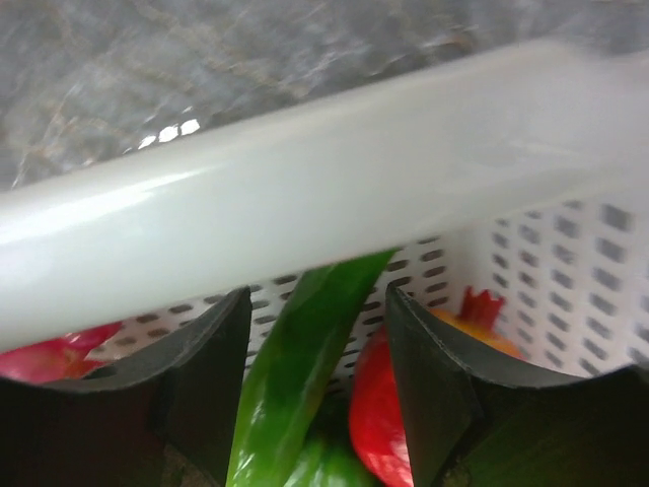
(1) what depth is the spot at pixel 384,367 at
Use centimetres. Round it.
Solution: ~15 cm
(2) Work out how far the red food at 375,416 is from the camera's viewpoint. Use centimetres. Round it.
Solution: ~15 cm
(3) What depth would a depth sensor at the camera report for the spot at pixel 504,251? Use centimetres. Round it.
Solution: ~15 cm
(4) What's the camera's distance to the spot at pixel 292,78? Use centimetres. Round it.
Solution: ~13 cm
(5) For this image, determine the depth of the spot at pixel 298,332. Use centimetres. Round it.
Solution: ~14 cm
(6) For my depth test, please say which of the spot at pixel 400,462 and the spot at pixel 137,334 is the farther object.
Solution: The spot at pixel 137,334
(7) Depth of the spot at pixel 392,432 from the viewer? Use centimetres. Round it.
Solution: ~14 cm
